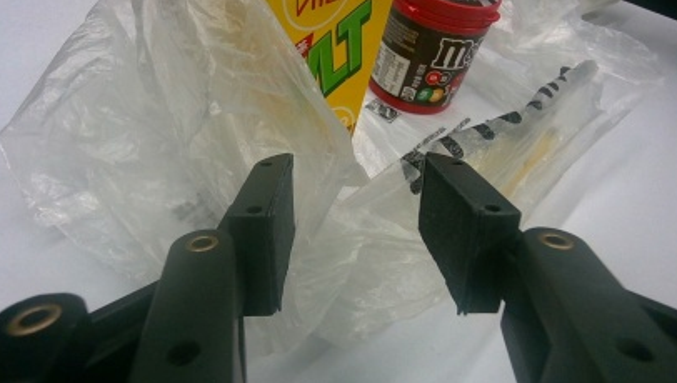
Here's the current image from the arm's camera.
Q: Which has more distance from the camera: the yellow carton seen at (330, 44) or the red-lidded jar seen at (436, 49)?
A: The red-lidded jar.
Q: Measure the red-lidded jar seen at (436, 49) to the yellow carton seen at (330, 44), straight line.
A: ~3.5 inches.
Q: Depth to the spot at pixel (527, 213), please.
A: ~8.1 inches.
